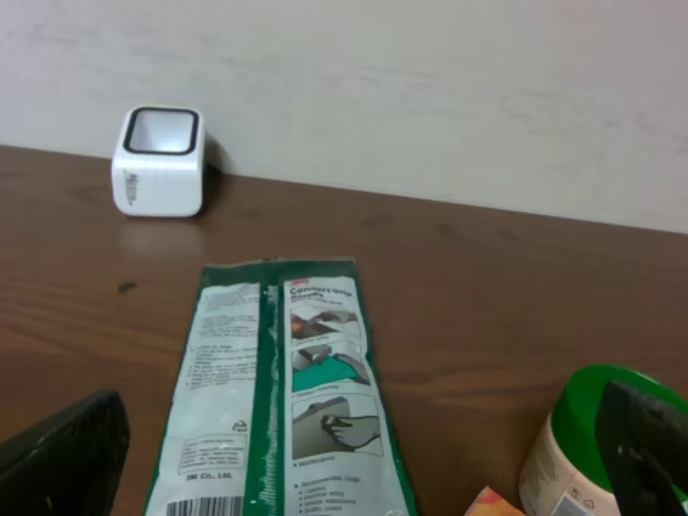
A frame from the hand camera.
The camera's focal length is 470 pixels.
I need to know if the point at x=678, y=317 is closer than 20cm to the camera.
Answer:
Nope
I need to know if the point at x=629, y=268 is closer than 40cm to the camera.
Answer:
Nope
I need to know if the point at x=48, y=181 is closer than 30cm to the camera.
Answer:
Nope
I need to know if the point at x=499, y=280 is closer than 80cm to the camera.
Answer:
Yep
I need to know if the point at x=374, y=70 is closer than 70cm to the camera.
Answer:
Yep
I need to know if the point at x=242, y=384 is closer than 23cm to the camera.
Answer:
Nope
